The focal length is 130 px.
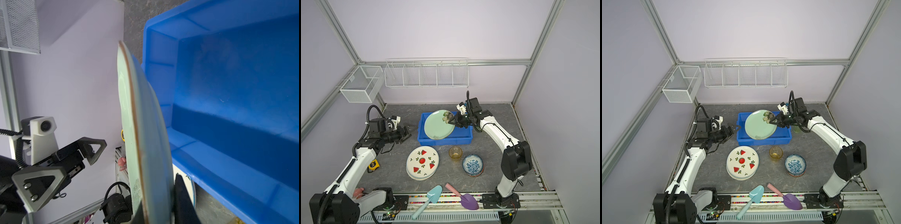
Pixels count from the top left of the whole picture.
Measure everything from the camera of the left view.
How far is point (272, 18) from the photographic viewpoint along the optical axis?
164mm

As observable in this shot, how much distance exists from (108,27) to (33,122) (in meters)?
0.518

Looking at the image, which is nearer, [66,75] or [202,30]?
[202,30]

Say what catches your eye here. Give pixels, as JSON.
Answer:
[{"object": "plate", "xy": [145, 127]}]

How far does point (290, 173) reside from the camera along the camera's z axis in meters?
0.164

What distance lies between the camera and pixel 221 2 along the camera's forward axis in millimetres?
151

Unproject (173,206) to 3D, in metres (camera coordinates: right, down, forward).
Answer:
(0.013, 0.047, 0.071)

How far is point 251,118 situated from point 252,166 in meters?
0.076

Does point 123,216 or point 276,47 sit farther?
point 123,216

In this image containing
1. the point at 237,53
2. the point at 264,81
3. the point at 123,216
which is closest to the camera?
the point at 264,81

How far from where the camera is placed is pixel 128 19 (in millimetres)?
552

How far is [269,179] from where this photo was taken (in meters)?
0.178

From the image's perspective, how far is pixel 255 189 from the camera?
0.530 feet

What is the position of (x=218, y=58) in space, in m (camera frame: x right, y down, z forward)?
(0.132, -0.096, 0.236)

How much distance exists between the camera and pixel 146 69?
0.959 feet

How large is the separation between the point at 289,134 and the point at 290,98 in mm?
47

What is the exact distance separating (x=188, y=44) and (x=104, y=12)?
0.502m

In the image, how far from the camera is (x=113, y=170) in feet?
2.725
